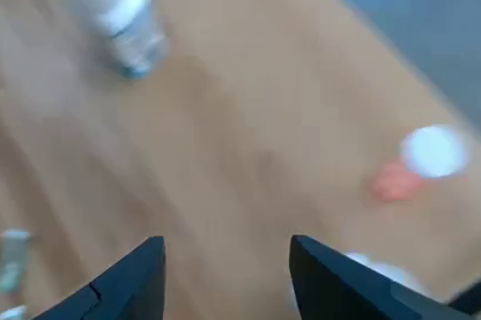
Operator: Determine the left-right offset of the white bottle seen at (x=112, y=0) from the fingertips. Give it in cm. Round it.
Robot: Left: 6cm.
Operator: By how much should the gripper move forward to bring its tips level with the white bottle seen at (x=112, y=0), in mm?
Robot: Roughly 146mm.
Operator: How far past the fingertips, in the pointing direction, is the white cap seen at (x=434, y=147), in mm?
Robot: Roughly 84mm.
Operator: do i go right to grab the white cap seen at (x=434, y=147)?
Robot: Yes.
